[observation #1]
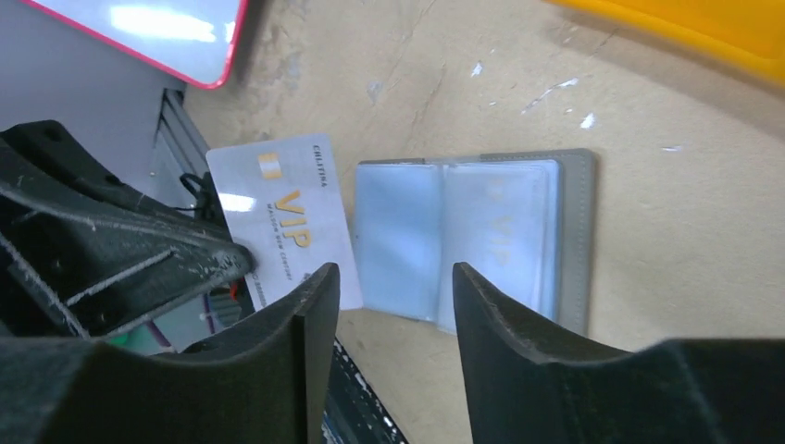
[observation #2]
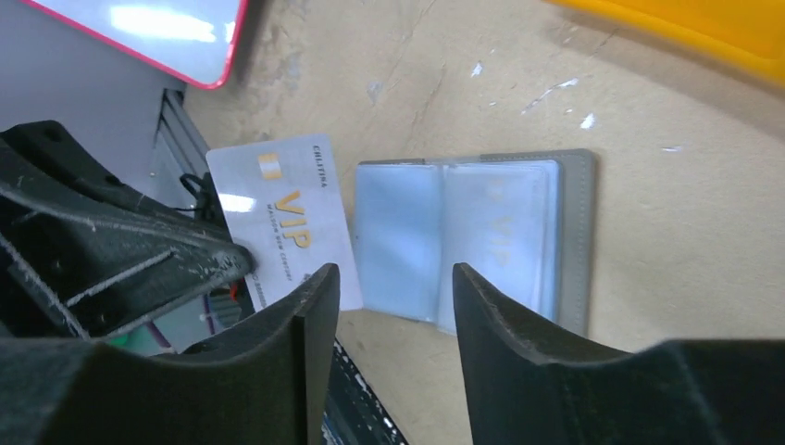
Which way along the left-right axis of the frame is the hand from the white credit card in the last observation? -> right
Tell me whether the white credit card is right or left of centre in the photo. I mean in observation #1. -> left
